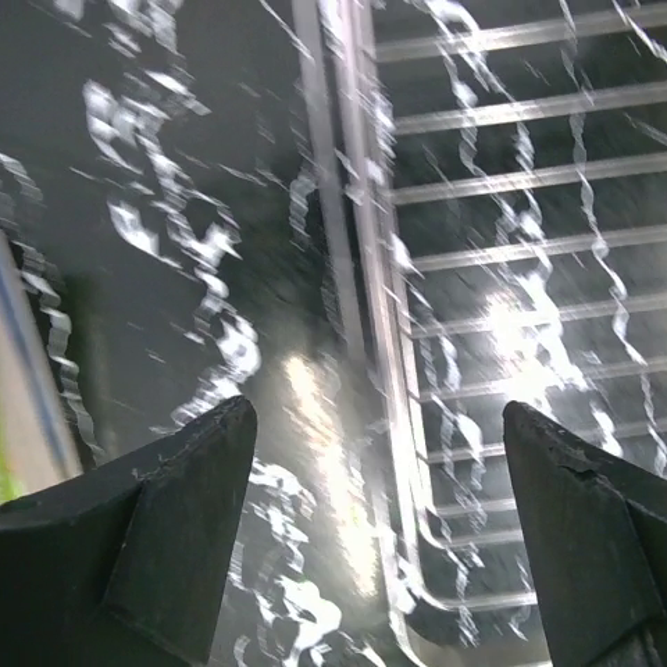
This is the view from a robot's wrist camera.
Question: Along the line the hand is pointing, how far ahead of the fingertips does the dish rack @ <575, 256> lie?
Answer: About 4.8 in.

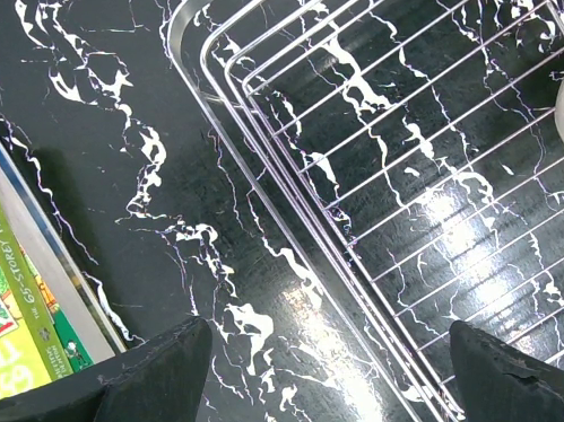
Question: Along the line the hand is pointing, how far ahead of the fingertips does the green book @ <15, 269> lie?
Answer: About 4.1 in.

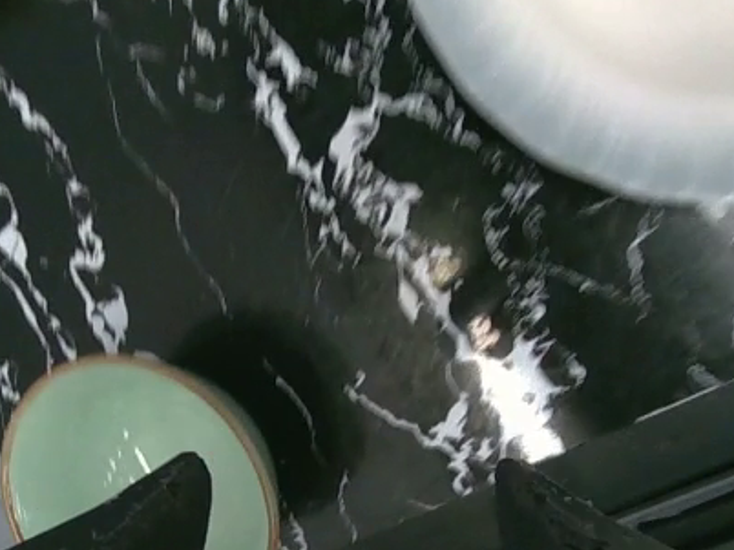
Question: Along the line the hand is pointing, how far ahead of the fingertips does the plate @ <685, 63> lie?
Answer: About 5.5 in.

